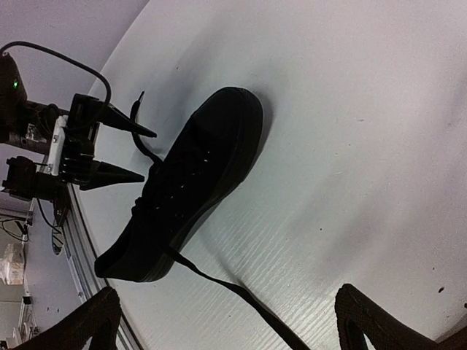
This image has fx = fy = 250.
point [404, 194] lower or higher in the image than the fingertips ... Higher.
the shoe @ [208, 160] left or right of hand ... Left.
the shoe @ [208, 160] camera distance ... 8.7 in.
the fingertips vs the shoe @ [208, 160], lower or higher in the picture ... Lower.
